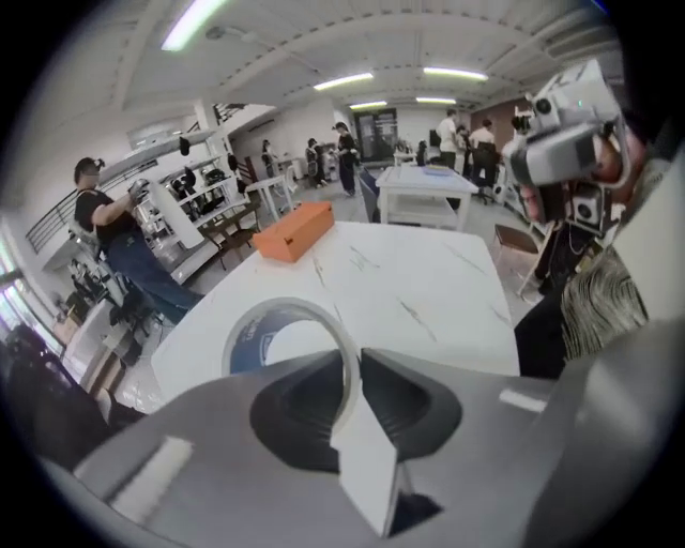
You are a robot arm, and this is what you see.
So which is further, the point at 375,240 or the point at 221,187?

The point at 221,187.

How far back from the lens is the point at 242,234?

1.72 metres.

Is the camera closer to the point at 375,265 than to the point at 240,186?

Yep.

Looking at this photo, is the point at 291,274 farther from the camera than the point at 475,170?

Nope.

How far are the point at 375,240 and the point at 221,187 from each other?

3.30 metres.

